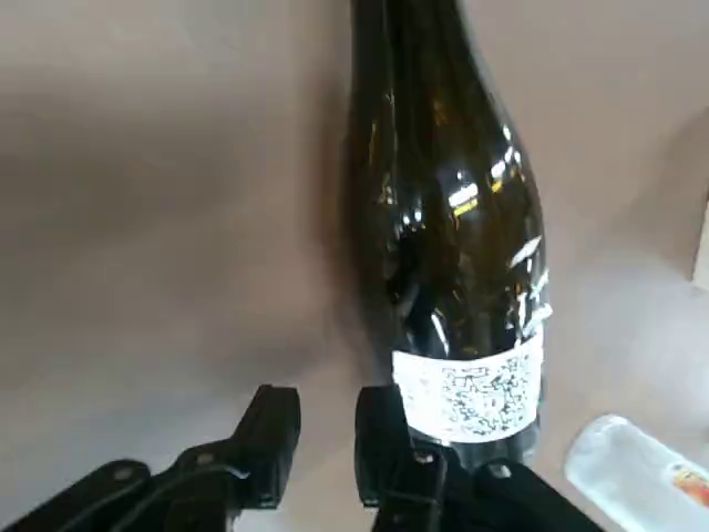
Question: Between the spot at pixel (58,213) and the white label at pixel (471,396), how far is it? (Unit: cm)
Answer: 16.8

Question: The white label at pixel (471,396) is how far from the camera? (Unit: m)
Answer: 0.173

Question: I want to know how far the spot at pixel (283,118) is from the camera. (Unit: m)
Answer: 0.174

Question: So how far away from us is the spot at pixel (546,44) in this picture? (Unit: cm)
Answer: 23.1

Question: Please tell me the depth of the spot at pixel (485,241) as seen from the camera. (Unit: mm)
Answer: 150

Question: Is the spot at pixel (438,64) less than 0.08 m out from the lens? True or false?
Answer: False.

